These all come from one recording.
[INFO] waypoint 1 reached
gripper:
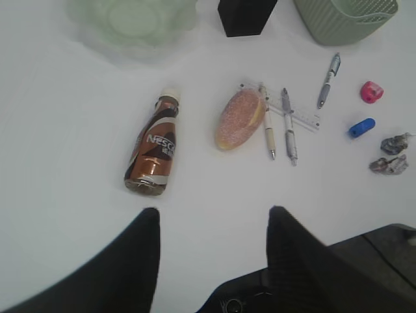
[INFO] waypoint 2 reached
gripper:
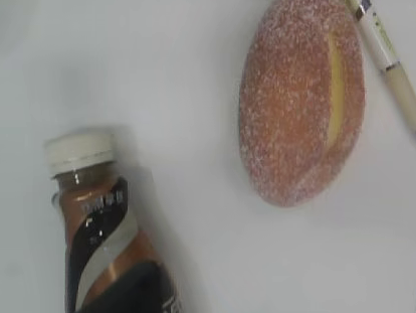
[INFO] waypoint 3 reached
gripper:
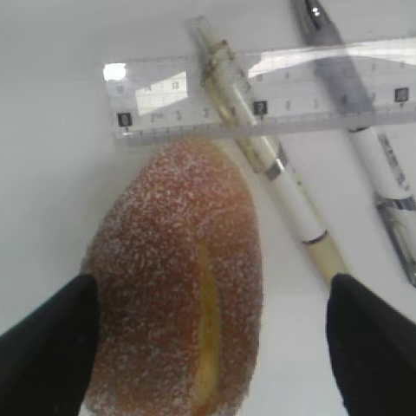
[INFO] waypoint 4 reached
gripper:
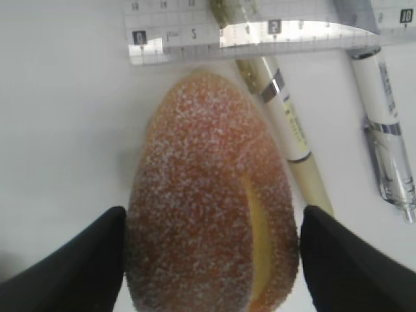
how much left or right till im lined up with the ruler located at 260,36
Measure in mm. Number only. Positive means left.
-17
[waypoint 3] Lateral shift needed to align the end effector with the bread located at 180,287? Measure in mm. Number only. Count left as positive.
9
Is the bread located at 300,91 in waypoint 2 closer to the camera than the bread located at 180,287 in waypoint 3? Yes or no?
No
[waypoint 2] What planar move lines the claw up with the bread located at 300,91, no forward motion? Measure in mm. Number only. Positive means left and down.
-6, -24
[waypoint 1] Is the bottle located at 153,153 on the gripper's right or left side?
left
